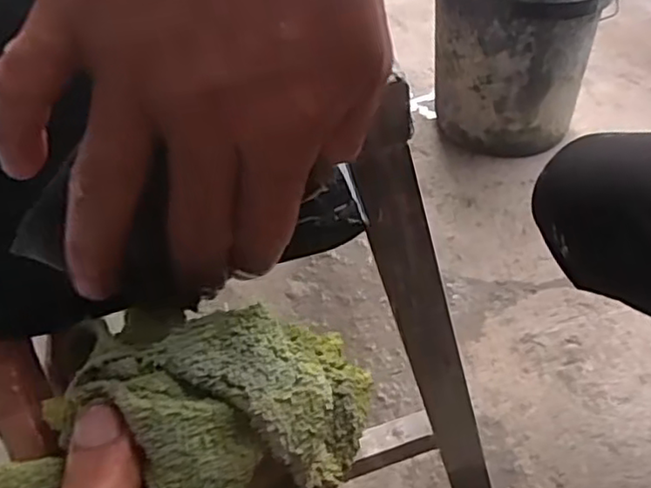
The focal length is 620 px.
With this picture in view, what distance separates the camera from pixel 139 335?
0.24 meters

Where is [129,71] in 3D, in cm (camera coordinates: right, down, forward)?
(-5.2, -4.8, 18.6)

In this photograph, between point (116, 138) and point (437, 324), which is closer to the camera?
point (116, 138)

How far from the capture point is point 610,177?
0.52 m

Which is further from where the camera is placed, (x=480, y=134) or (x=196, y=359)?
(x=480, y=134)

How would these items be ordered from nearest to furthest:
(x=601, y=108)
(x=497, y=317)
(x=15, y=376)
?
(x=15, y=376)
(x=497, y=317)
(x=601, y=108)

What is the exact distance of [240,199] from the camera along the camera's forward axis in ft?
0.69

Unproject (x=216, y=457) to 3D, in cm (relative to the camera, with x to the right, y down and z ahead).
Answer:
(-3.1, 6.5, 20.9)

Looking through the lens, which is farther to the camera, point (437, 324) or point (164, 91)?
point (437, 324)

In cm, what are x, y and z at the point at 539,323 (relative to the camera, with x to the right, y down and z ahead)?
(28.1, 10.6, 78.9)

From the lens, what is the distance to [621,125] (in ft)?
3.67

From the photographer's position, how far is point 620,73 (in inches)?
49.07

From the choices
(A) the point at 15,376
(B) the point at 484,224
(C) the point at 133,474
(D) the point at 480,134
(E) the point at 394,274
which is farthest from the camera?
(D) the point at 480,134

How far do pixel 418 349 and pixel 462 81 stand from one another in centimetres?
65.6

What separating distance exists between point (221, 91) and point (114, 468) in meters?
0.12

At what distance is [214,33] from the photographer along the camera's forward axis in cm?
18.1

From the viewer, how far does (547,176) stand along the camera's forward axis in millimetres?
570

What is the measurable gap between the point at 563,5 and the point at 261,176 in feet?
2.64

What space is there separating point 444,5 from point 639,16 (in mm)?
828

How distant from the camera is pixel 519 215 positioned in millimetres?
941

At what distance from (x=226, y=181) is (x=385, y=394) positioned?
23.40 inches

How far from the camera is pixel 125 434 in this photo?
21.3cm

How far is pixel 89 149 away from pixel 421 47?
1.18 m
